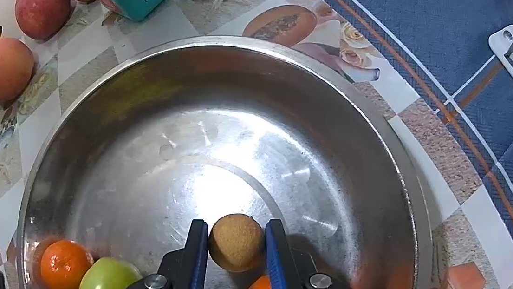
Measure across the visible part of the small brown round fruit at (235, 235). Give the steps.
Real size ≈ 2.7 cm
Edge pixels: (234, 273), (237, 213)
Apparent size = √((237 − 234)² + (273 − 213)²) = 60 px
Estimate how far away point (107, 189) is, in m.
0.175
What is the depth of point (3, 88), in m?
0.228
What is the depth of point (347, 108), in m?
0.117
